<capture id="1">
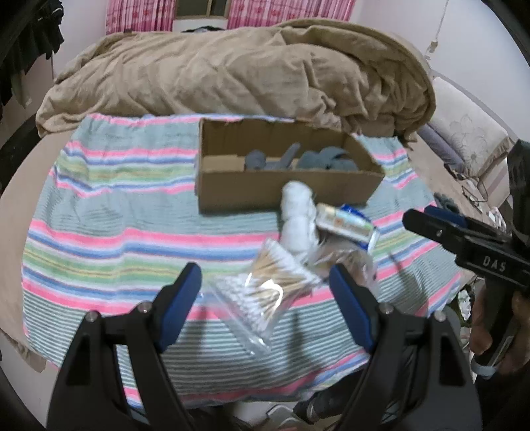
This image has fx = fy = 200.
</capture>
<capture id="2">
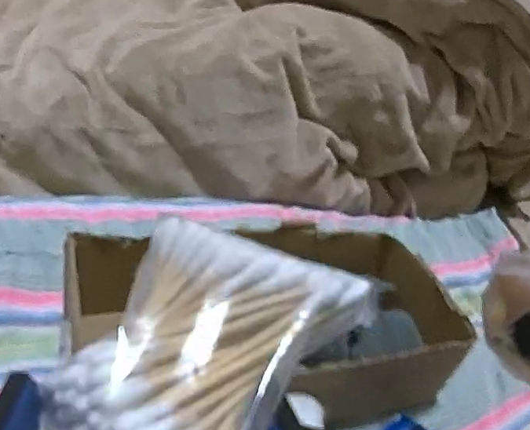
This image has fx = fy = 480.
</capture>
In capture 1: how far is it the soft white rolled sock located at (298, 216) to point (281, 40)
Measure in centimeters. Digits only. 57.0
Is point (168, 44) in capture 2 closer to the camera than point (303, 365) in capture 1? no
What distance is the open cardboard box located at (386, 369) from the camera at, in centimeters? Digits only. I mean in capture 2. 26.2
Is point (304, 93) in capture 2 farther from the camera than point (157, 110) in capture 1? yes
